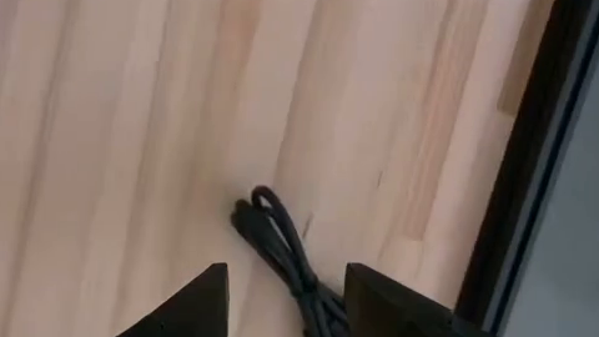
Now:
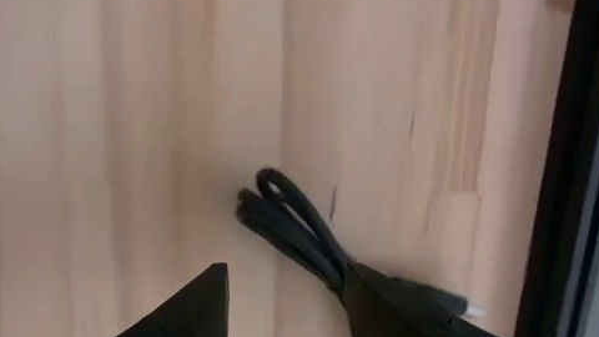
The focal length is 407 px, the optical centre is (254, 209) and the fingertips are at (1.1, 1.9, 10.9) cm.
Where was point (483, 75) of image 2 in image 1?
[443, 147]
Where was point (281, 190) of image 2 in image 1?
[270, 205]
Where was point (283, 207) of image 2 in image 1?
[268, 220]
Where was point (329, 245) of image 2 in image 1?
[299, 258]
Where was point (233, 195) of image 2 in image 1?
[231, 203]
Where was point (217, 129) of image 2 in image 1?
[230, 144]
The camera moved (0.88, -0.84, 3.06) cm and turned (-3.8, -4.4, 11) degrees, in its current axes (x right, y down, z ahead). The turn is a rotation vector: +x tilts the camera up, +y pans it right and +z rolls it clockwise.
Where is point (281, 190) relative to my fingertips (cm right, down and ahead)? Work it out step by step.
Same point in image 1: (270, 205)
Lens distortion: small
With the camera's turn undone = (270, 205) rotated by (3.8, 4.4, -11) degrees = (298, 172)
Shift in y = 172 − 190 = -18 px
Pixels from centre = 172 − 209 = -37 px
Depth = (focal length × move down − pixels from centre × move ahead) ÷ shift = (407 × (-0.84) − (-37) × 3.06) ÷ (-18) = (-341.88 − (-113.22)) ÷ (-18) = -228.66 ÷ (-18) = 12.7 cm
Right of the camera = (x − centre x) × depth ÷ focal length = (281 − 254) × 12.7 ÷ 407 = 0.8 cm
Down from the camera = (y − centre y) × depth ÷ focal length = (190 − 209) × 12.7 ÷ 407 = -0.6 cm
Offset = (right, down, depth) − fingertips = (0.8, -0.6, 12.7) − (1.1, 1.9, 10.9) = (-0.3, -2.5, 1.8) cm
Between the fingers? no
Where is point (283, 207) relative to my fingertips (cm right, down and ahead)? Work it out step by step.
Same point in image 1: (268, 220)
Lens distortion: small
With the camera's turn undone = (268, 220) rotated by (3.8, 4.4, -11) degrees = (299, 187)
Shift in y = 187 − 207 = -20 px
Pixels from centre = 187 − 209 = -22 px
Depth = (focal length × move down − pixels from centre × move ahead) ÷ shift = (407 × (-0.84) − (-22) × 3.06) ÷ (-20) = (-341.88 − (-67.32)) ÷ (-20) = -274.56 ÷ (-20) = 13.7 cm
Right of the camera = (x − centre x) × depth ÷ focal length = (283 − 254) × 13.7 ÷ 407 = 1.0 cm
Down from the camera = (y − centre y) × depth ÷ focal length = (207 − 209) × 13.7 ÷ 407 = -0.1 cm
Offset = (right, down, depth) − fingertips = (1.0, -0.1, 13.7) − (1.1, 1.9, 10.9) = (-0.1, -2.0, 2.8) cm
Between the fingers? no
